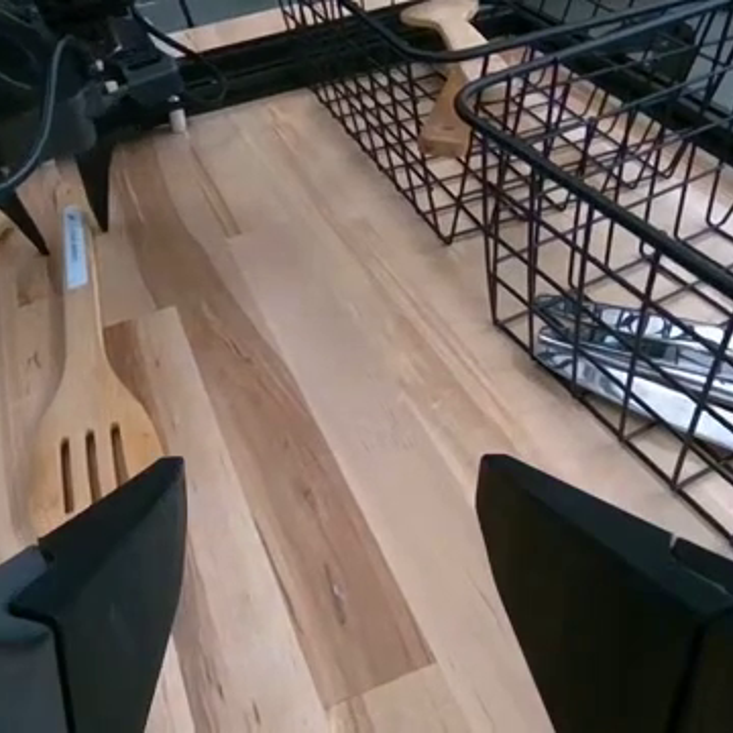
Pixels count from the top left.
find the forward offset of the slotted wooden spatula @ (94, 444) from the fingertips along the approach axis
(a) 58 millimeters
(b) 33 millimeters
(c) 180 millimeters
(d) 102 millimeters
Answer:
(c) 180 millimeters
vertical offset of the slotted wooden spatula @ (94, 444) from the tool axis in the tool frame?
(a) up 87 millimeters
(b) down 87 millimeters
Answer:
(b) down 87 millimeters
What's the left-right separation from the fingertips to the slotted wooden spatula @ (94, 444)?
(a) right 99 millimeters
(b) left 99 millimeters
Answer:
(b) left 99 millimeters
